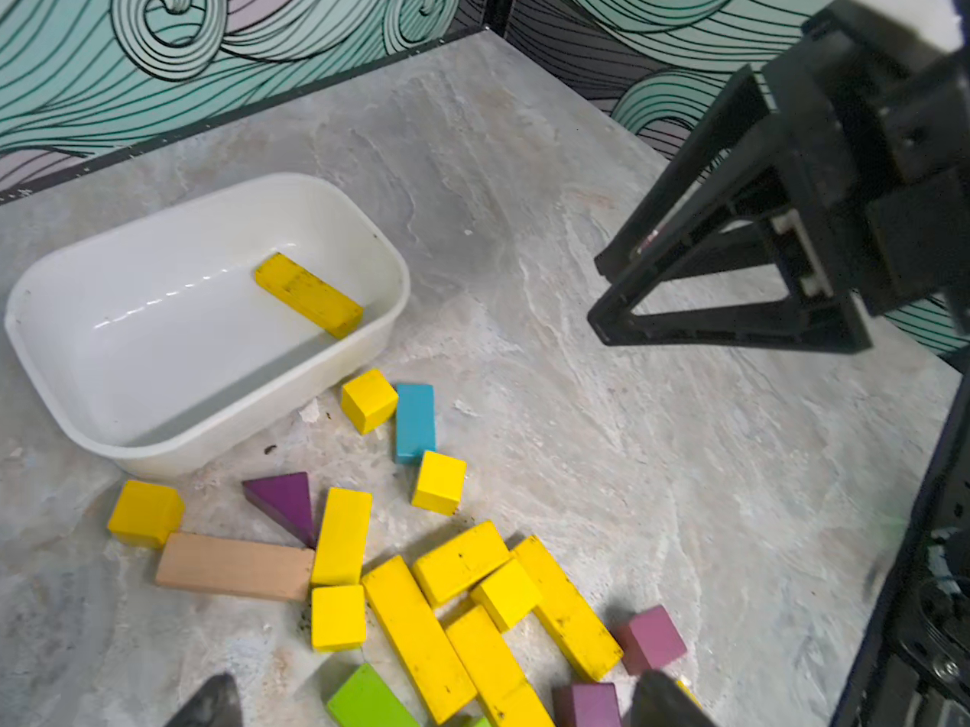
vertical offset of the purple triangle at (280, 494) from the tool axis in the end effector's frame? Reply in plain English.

In the gripper's own frame, the vertical correction needed to align with the purple triangle at (280, 494) is 11.1 cm down.

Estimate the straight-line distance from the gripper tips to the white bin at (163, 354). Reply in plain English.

The distance from the fingertips to the white bin at (163, 354) is 36.5 cm.

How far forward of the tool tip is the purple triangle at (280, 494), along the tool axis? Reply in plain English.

The axial distance from the jaws to the purple triangle at (280, 494) is 20.3 cm.

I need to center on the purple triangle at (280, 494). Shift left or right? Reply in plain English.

In the photo, the purple triangle at (280, 494) is found to the left of the gripper.

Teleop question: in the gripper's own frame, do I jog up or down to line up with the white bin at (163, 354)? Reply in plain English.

In the tool frame, pointing straight at the white bin at (163, 354) requires the gripper to move down.

